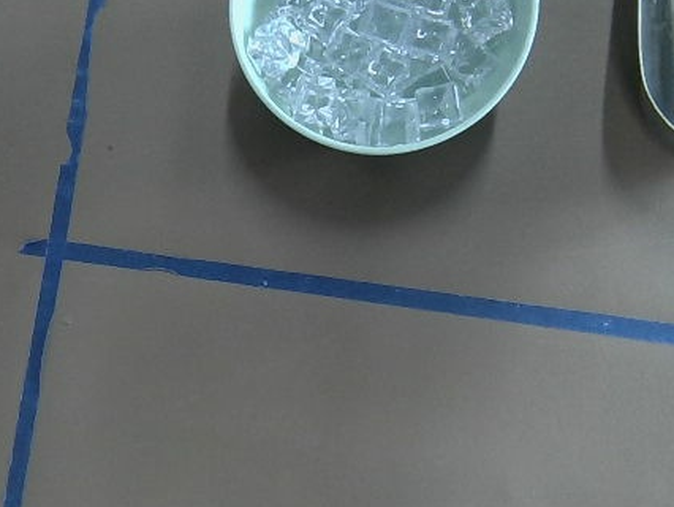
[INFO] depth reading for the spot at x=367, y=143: 34.4 cm
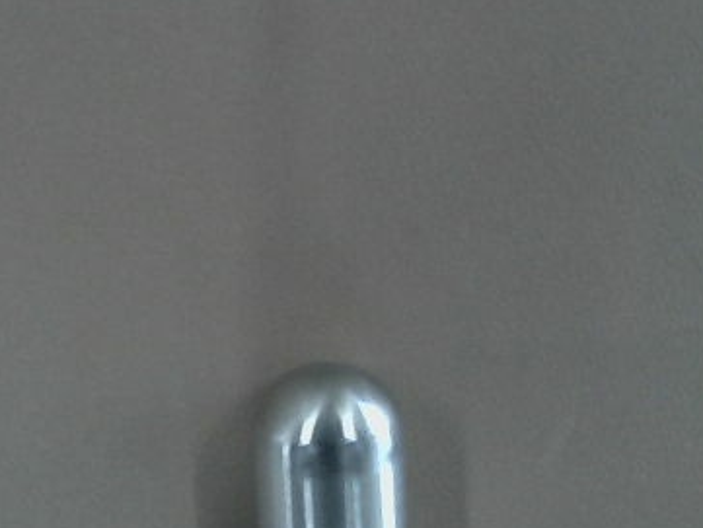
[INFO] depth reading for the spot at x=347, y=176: 14.8 cm
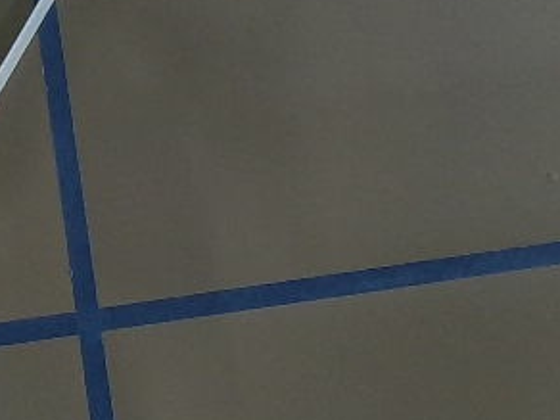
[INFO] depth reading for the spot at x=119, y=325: 37.6 cm
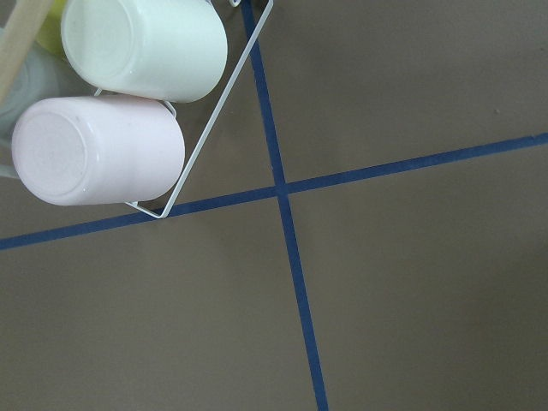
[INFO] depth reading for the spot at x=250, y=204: 36.9 cm
